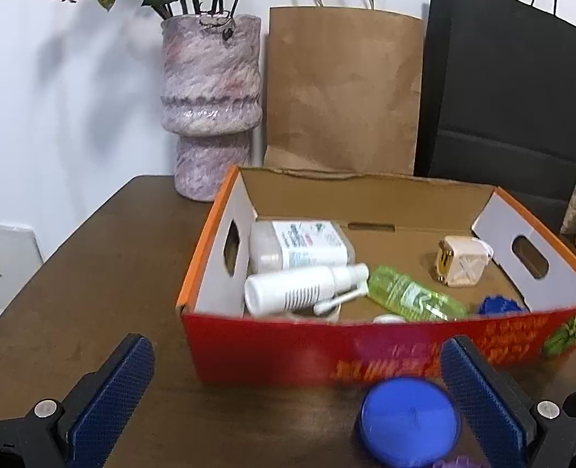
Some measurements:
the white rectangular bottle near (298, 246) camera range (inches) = 10.9
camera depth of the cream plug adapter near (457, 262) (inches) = 11.4
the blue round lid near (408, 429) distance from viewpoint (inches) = 6.5
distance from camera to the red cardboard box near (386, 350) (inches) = 7.2
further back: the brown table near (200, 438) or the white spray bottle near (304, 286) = white spray bottle
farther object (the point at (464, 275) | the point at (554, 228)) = point at (554, 228)
